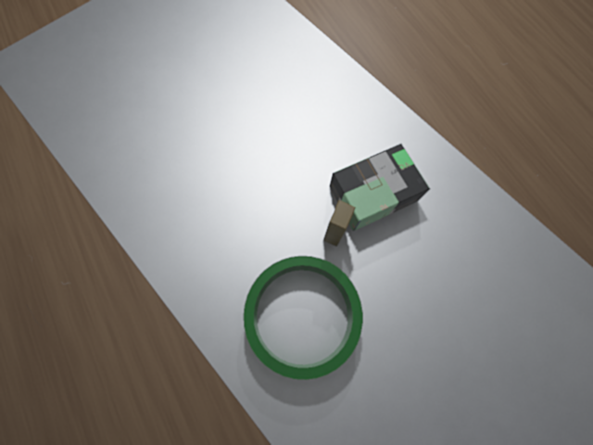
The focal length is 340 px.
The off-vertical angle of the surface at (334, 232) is 0 deg.
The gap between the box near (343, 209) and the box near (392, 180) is 4 millimeters.
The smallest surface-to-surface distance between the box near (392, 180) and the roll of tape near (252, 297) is 41 millimeters.
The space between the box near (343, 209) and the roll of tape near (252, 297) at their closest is 20 millimeters.
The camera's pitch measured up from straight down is 18 deg.
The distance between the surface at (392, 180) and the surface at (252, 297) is 151 millimeters.
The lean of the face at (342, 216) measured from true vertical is 90 deg.
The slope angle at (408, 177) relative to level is 0 deg.
